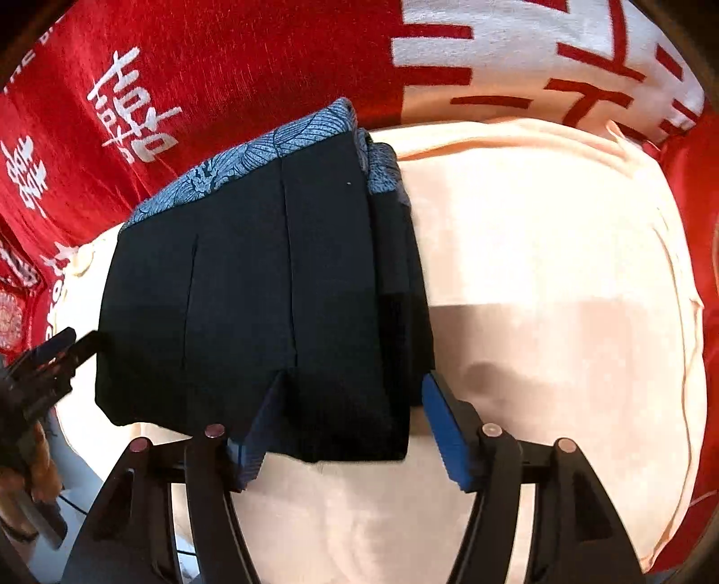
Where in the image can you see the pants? (330, 292)
